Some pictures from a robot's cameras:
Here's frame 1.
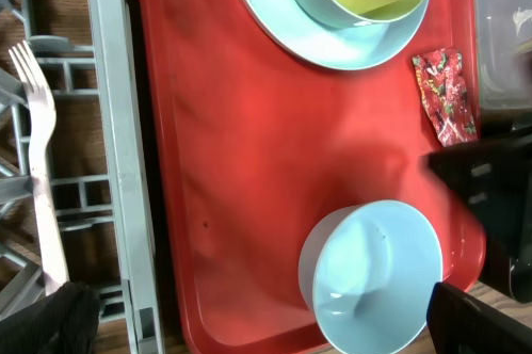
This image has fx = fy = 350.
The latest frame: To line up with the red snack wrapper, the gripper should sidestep right.
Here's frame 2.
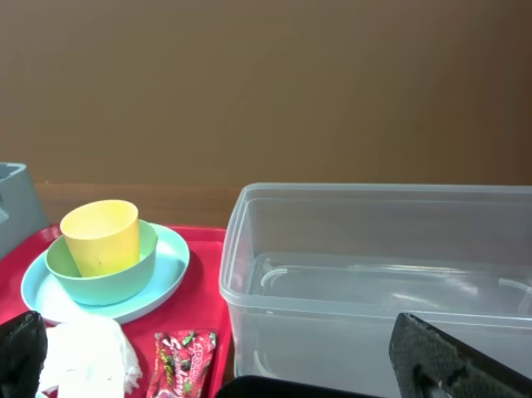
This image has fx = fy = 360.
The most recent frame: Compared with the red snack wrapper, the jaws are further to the right in the image.
